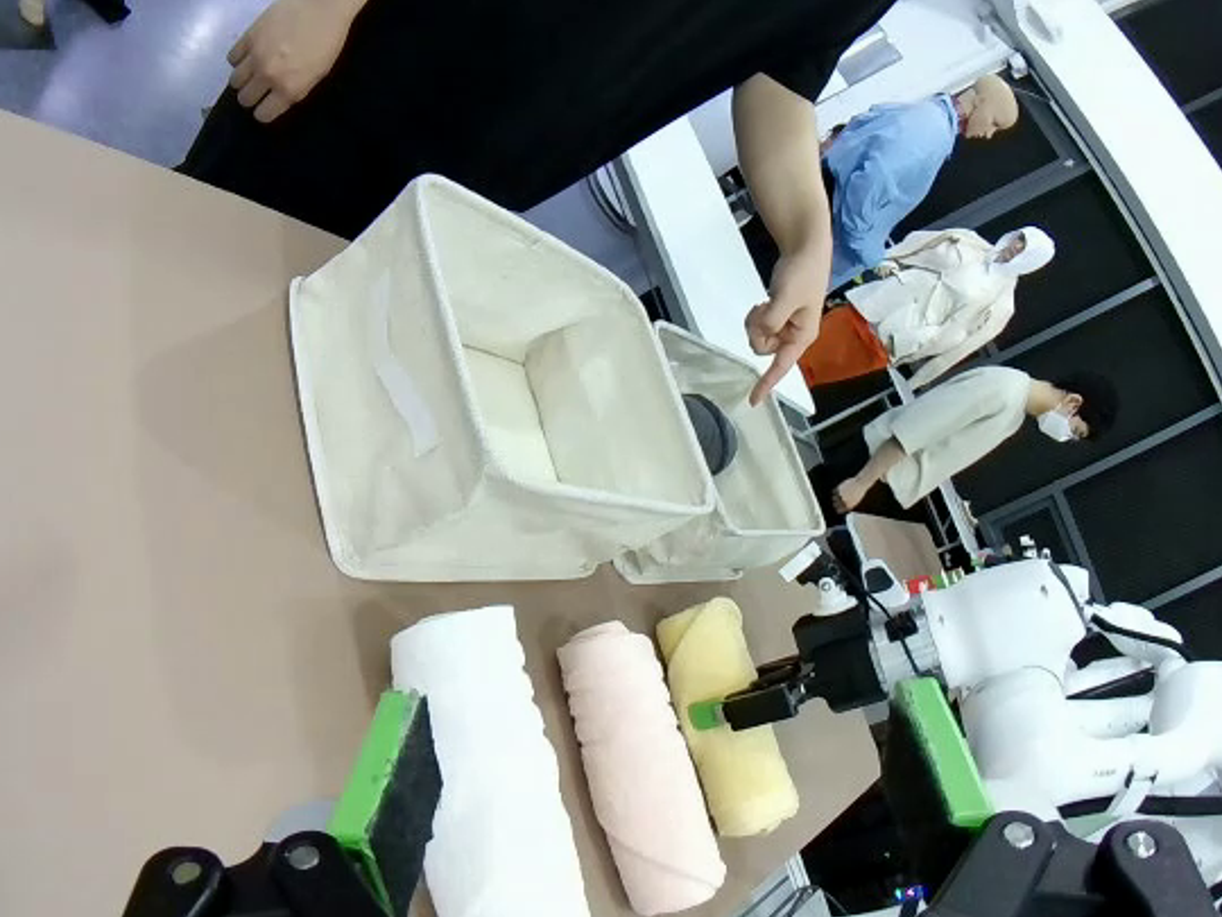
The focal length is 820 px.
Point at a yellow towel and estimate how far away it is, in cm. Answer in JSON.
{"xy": [745, 777], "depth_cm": 67.5}
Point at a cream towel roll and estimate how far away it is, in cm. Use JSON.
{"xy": [648, 804], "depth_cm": 53.8}
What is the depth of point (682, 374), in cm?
89.0
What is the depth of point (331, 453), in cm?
47.7
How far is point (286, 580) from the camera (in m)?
0.43
